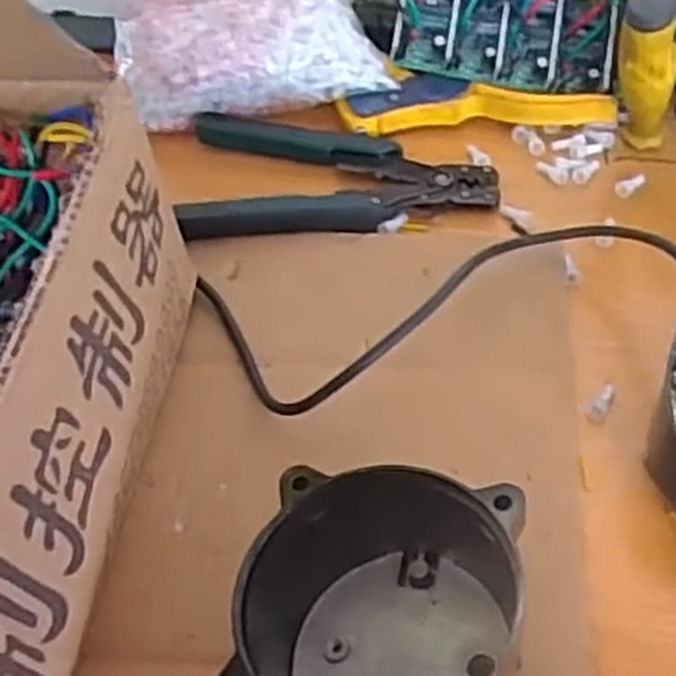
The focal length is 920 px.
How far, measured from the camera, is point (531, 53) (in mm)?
564

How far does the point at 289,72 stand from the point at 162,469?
263mm

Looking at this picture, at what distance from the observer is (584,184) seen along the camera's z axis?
0.53m

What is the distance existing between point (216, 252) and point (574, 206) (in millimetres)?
202

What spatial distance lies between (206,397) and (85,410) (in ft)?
0.36

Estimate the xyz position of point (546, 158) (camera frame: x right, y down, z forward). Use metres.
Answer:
(0.125, -0.108, 0.543)

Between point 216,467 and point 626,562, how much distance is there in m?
0.18

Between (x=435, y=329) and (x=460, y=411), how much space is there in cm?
4.7

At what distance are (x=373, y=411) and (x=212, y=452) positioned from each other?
0.249ft

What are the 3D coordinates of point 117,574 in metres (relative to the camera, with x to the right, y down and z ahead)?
(-0.091, 0.098, 0.388)

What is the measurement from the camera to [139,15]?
0.57 metres

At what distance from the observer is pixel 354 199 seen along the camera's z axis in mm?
519

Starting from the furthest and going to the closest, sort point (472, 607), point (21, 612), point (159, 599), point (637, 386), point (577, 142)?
point (577, 142) → point (637, 386) → point (159, 599) → point (472, 607) → point (21, 612)

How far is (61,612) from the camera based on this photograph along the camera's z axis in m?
0.31

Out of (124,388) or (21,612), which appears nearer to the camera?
(21,612)

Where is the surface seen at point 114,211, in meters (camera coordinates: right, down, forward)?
(-0.086, -0.049, 0.364)

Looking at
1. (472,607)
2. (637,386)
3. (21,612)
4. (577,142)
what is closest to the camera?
(21,612)

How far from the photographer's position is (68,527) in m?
0.32

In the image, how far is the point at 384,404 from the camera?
43.4 centimetres

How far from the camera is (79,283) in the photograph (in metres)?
0.34

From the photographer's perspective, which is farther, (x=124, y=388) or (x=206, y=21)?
(x=206, y=21)

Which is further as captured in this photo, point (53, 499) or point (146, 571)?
point (146, 571)

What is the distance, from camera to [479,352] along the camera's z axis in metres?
0.44
